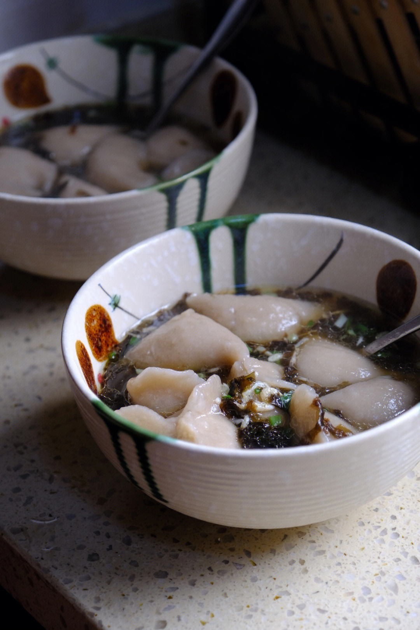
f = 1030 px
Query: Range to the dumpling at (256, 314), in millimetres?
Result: 518 mm.
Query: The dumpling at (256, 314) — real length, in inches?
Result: 2.6 in.
